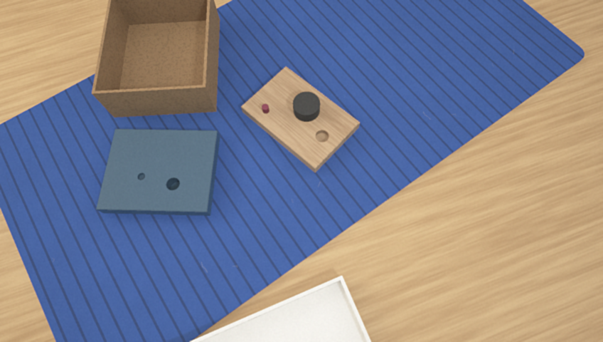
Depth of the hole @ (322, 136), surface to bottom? about 5 mm
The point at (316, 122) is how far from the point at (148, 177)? about 139 mm
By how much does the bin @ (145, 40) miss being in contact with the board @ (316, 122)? about 23 mm
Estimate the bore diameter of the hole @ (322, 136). about 11 mm
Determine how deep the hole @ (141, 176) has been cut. about 3 mm
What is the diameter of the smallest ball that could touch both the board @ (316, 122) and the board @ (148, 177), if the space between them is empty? about 29 mm
